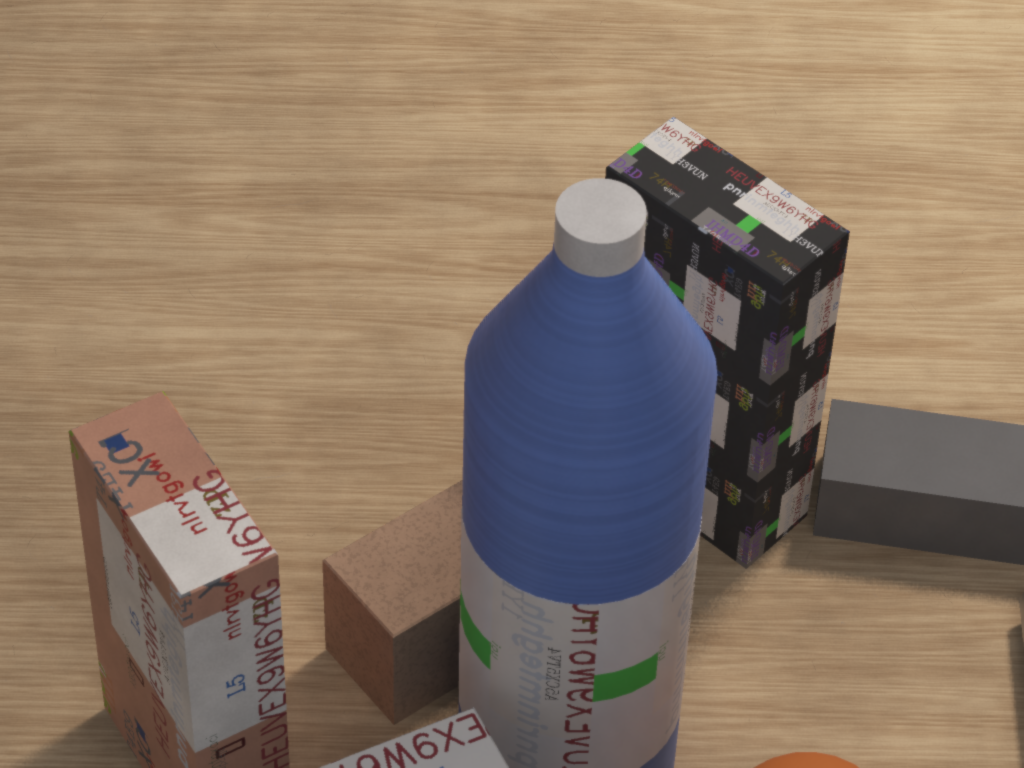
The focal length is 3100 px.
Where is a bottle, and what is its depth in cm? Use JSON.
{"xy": [583, 498], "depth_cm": 106.4}
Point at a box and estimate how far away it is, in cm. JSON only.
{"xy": [751, 320], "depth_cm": 121.2}
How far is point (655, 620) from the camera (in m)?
1.131
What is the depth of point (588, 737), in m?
1.171
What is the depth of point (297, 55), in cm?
152.1
